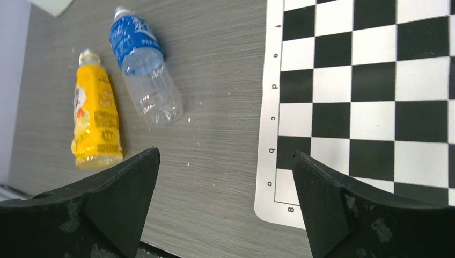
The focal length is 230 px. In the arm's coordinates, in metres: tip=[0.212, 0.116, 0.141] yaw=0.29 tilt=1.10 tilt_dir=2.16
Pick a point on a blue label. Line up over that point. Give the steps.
Blue label: pixel (131, 37)
Going straight down, the gripper lands at: (284, 158)
Error right in the picture ≈ -0.191 m
Error up in the picture ≈ 0.167 m
Picture right, in the arm's axes = (cos(yaw), sin(yaw)) = (cos(0.29), sin(0.29)) = (0.958, 0.286)
Picture up, in the arm's axes = (-sin(yaw), cos(yaw)) = (-0.286, 0.958)
Move = error right · picture right + error up · picture up = -0.191 · (0.958, 0.286) + 0.167 · (-0.286, 0.958) = (-0.231, 0.105) m
Target = tip + move = (0.212, 0.116) + (-0.231, 0.105) = (-0.019, 0.221) m
Distance to move = √((-0.231)² + 0.105²) = 0.254 m
Lined up already (within 0.02 m)? 0.254 ≥ 0.02, so no
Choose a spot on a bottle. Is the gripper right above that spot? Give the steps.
Bottle: pixel (155, 96)
Going straight down, the gripper lands at: (284, 158)
Error right in the picture ≈ -0.143 m
Error up in the picture ≈ 0.076 m
Picture right, in the arm's axes = (cos(yaw), sin(yaw)) = (cos(0.29), sin(0.29)) = (0.958, 0.286)
Picture up, in the arm's axes = (-sin(yaw), cos(yaw)) = (-0.286, 0.958)
Move = error right · picture right + error up · picture up = -0.143 · (0.958, 0.286) + 0.076 · (-0.286, 0.958) = (-0.159, 0.032) m
Target = tip + move = (0.212, 0.116) + (-0.159, 0.032) = (0.053, 0.148) m
Distance to move = √((-0.159)² + 0.032²) = 0.162 m
Lined up (within 0.02 m)? 0.162 ≥ 0.02, so no
